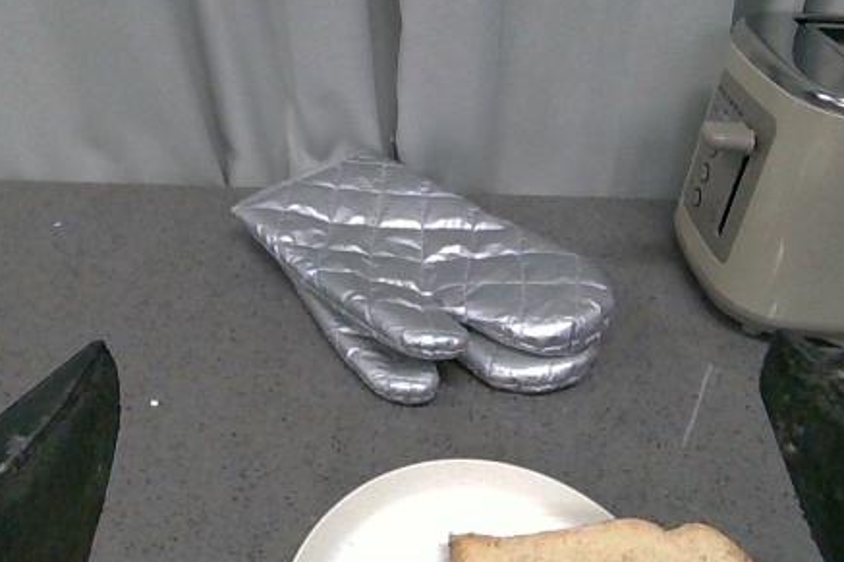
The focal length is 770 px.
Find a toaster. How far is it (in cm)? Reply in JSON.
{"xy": [825, 221], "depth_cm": 47.0}
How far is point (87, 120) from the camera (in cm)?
66.9
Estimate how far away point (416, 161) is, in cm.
66.3
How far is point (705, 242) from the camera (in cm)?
55.7
